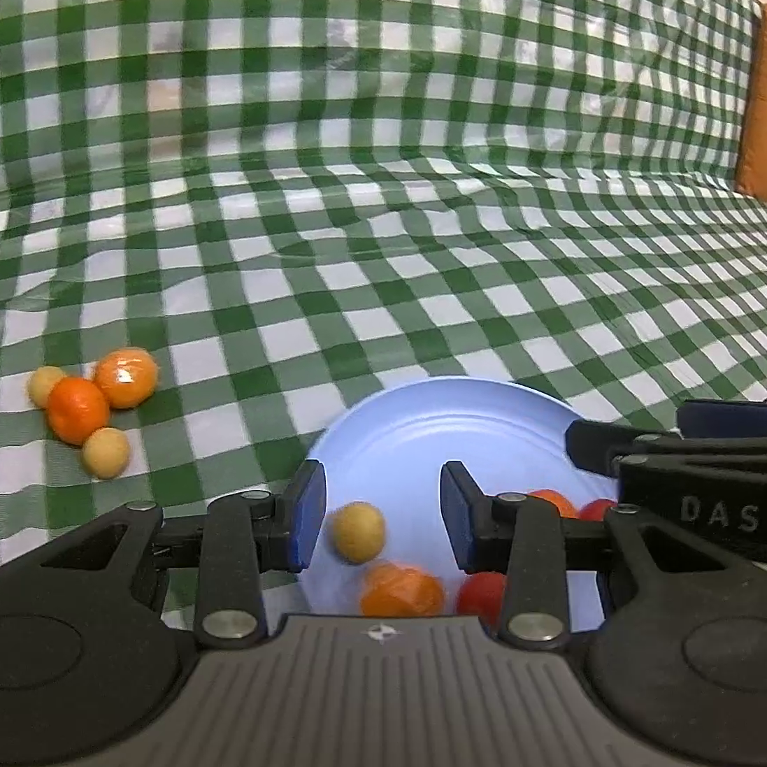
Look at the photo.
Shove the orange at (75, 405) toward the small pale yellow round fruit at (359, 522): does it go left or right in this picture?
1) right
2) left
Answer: 1) right
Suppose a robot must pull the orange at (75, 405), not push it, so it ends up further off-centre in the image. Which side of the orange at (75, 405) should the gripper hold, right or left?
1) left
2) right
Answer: 1) left
